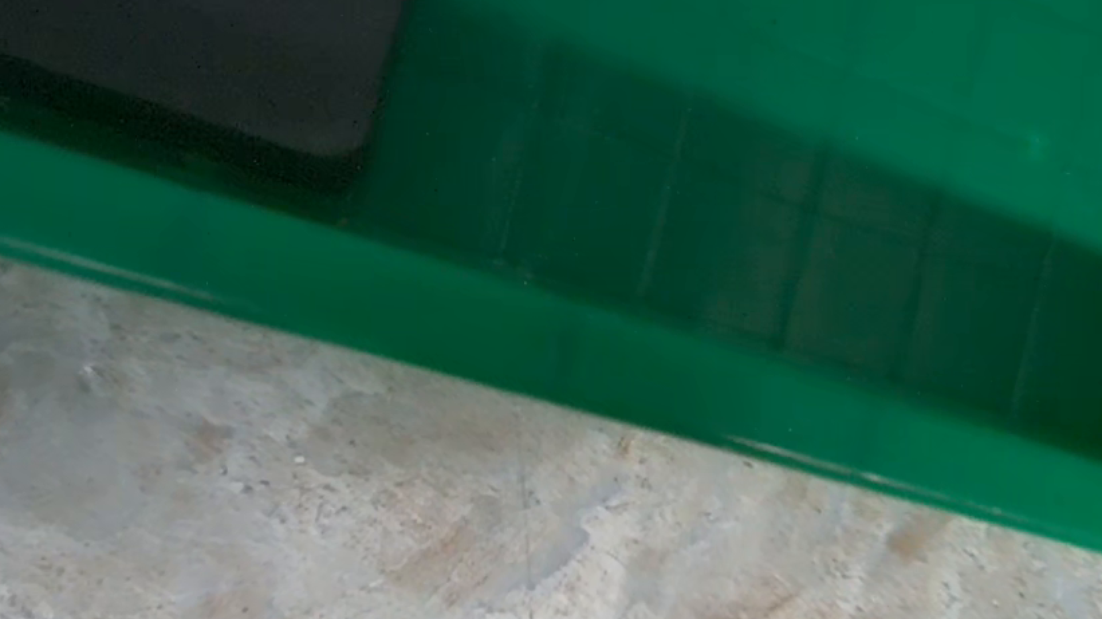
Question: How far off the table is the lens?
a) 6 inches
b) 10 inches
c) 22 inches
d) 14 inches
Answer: a

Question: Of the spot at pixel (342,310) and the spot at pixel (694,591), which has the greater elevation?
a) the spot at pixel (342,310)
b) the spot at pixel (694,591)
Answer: a

